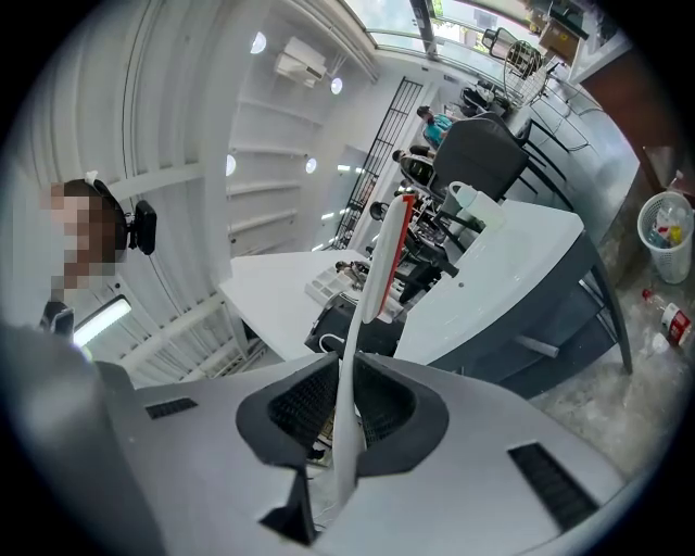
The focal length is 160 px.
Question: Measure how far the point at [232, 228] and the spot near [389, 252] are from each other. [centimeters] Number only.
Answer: 654.2

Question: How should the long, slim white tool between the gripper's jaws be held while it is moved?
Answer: Grip it firmly by its slim shaft so that it doesn't twist or slip.

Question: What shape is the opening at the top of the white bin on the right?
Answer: The bin's opening is round.

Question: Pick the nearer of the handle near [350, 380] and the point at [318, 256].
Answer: handle near [350, 380]

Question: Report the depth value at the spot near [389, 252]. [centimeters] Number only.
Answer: 12.1

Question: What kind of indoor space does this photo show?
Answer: A workshop or office-like room

